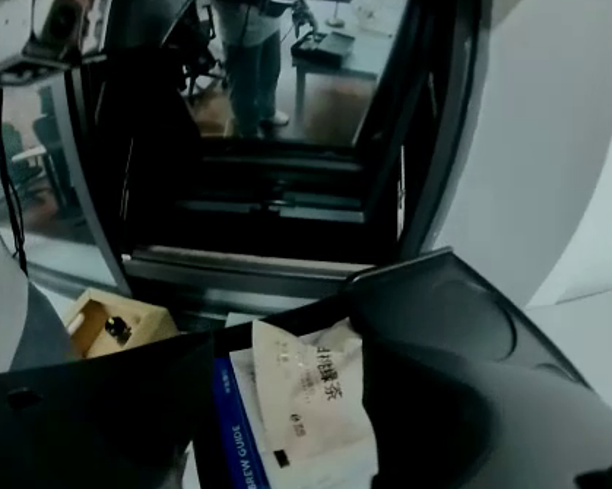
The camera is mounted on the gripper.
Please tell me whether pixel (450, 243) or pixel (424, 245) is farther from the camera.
Pixel (424, 245)
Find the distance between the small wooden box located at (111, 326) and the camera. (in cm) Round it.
Approx. 55 cm
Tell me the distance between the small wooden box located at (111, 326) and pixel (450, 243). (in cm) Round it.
Approx. 101 cm
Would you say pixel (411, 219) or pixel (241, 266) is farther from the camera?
Pixel (241, 266)
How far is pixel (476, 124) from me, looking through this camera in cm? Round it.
Approx. 35 cm
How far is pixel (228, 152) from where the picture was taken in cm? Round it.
Approx. 97 cm
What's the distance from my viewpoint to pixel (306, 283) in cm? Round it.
Approx. 64 cm
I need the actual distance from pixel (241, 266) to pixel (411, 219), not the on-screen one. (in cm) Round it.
Approx. 48 cm
